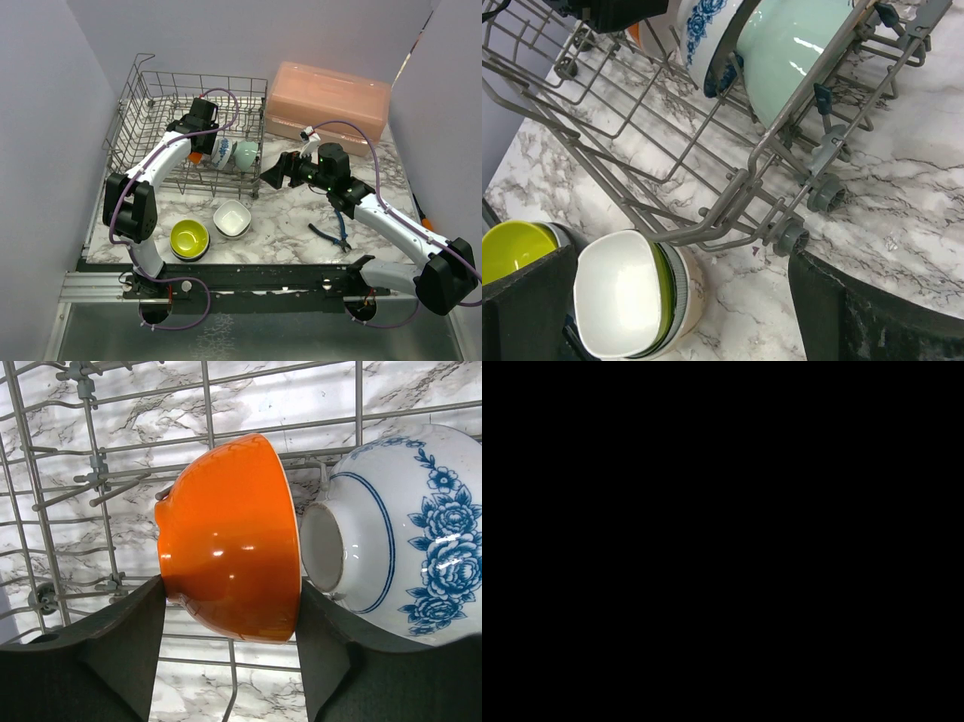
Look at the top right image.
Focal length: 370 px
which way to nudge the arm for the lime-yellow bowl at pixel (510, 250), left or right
left

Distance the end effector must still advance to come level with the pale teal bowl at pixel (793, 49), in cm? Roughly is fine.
14 cm

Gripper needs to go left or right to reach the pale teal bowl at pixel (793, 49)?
right

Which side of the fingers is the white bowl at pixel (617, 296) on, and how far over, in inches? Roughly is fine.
left by 3 in

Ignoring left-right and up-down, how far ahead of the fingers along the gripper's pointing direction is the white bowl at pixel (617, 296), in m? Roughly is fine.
0.08 m

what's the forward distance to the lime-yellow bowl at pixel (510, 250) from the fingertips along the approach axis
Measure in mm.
156 mm

